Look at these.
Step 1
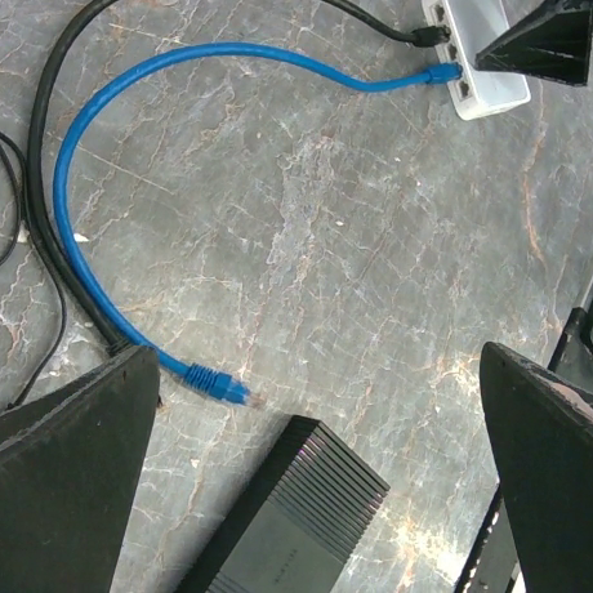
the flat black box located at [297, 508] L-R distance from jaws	1.2 cm left
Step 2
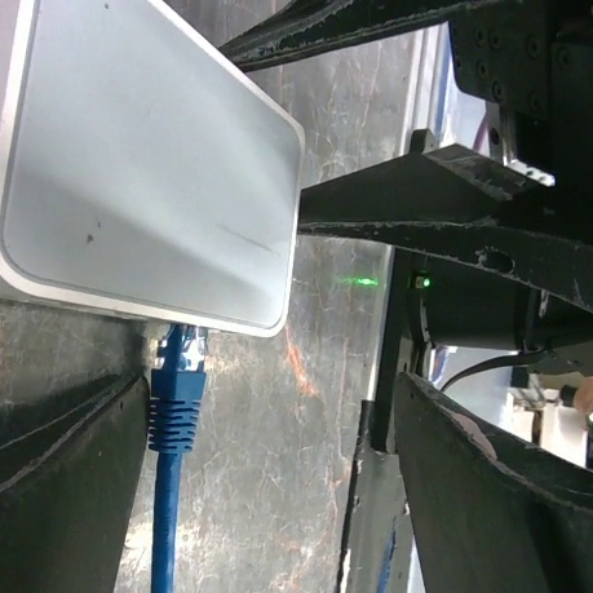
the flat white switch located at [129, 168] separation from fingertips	6.5 cm
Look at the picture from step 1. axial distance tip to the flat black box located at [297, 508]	1.5 cm
